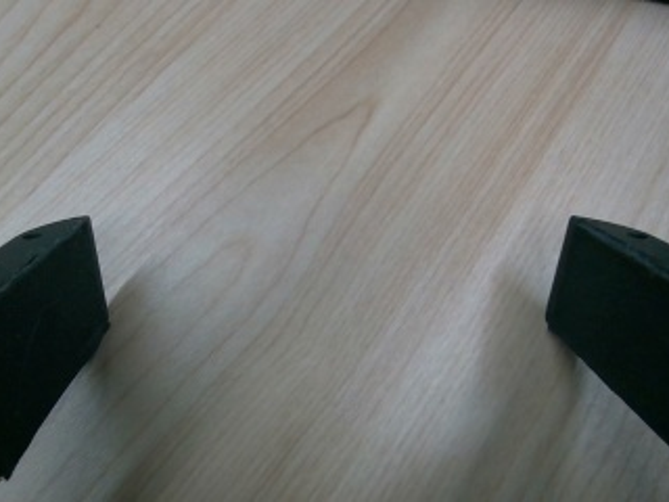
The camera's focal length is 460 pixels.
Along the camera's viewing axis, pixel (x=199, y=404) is 92 mm out.
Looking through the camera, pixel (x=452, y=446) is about 94 mm away.
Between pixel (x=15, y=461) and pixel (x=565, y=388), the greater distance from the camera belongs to pixel (x=565, y=388).
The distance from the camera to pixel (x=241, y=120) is 116 mm.
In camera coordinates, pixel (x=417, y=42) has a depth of 130 mm.
